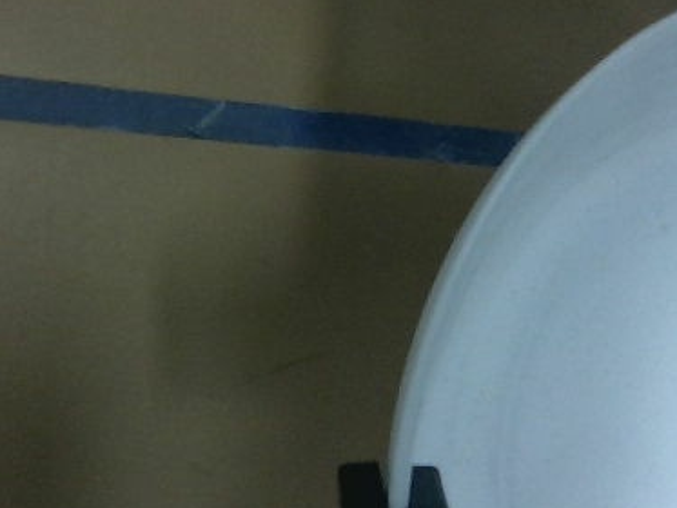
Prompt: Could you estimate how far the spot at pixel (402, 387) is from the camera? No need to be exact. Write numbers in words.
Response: twenty-one centimetres

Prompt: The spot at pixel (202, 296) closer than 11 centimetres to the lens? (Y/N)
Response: N

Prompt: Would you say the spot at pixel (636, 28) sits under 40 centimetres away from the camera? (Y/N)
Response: Y

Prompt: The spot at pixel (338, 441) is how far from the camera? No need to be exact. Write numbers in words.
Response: twenty-three centimetres

